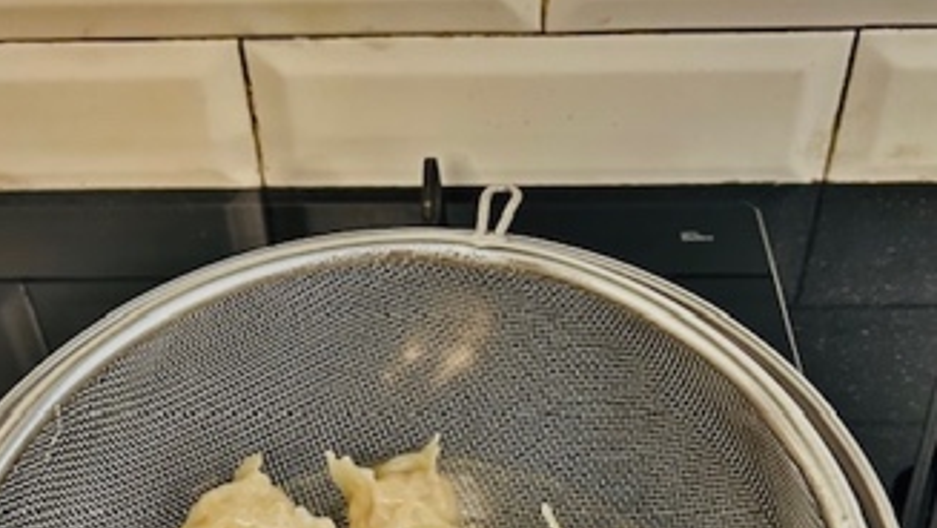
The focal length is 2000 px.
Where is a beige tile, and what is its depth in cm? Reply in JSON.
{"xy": [545, 107], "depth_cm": 59.8}
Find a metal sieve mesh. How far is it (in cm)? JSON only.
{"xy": [514, 446], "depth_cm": 59.0}
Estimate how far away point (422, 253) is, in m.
0.582
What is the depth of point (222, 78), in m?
0.597
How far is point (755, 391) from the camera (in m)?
0.540
